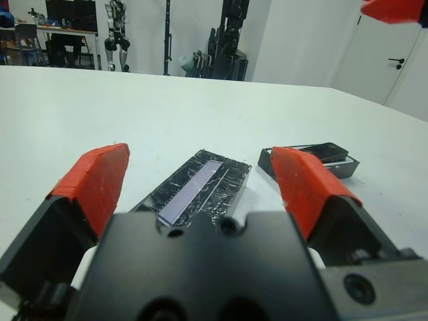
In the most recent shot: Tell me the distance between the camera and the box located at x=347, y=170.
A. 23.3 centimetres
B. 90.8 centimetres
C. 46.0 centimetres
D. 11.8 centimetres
A
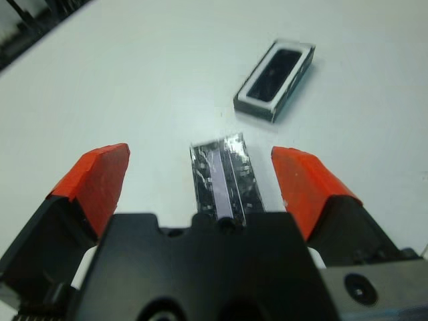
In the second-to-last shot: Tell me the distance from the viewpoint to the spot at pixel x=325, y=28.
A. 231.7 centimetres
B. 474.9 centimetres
A
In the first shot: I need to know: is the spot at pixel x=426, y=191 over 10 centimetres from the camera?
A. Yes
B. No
A
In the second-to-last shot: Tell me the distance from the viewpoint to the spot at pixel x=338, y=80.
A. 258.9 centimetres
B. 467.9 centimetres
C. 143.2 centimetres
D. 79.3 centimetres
A
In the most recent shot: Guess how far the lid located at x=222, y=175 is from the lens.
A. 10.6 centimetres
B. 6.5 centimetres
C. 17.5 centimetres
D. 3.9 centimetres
C
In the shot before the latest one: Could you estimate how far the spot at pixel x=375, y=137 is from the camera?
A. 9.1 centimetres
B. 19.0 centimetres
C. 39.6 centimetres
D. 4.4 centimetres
C
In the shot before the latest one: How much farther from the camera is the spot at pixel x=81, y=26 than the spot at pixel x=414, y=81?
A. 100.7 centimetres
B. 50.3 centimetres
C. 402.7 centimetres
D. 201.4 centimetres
B
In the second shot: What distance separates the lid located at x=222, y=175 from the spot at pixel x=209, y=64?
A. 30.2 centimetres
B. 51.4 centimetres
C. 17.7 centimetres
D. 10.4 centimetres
C
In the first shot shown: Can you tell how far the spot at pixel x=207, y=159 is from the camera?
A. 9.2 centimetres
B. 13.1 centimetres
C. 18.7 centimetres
C
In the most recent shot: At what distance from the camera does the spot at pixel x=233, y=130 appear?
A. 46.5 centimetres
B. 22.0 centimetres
B
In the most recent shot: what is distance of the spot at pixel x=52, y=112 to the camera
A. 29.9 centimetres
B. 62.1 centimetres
A
